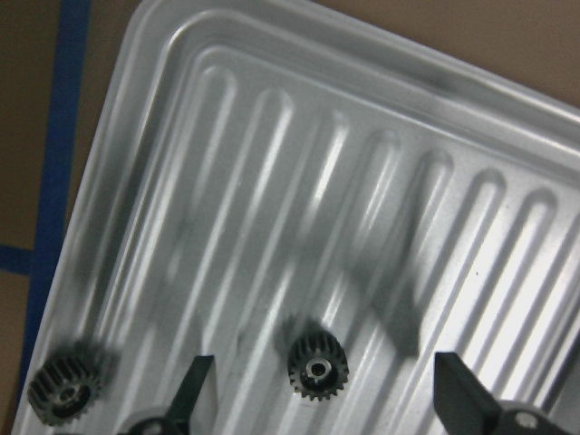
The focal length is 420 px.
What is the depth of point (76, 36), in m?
0.143
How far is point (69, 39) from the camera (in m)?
0.143
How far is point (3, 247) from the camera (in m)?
0.154
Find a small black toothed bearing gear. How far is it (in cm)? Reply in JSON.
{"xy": [317, 358], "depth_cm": 14.8}
